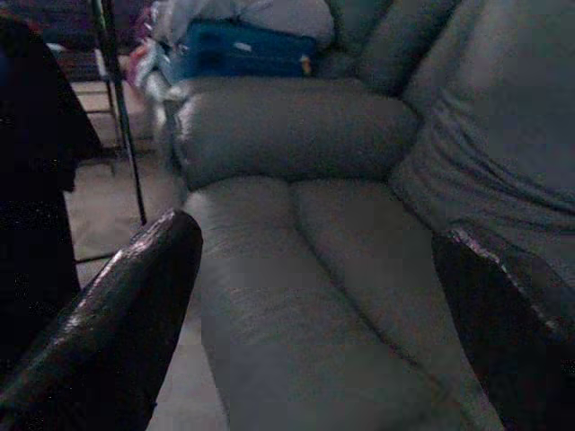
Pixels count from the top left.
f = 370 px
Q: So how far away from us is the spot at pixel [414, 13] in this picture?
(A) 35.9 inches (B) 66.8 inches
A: A
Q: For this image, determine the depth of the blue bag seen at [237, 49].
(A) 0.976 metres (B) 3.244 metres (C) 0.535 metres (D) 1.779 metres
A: A
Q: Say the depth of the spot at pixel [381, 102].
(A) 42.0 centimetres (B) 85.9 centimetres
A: B
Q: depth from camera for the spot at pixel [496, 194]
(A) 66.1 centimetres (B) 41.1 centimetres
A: A
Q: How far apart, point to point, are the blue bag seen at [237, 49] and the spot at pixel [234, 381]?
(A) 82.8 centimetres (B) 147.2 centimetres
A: A
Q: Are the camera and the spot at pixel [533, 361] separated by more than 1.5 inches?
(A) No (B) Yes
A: B
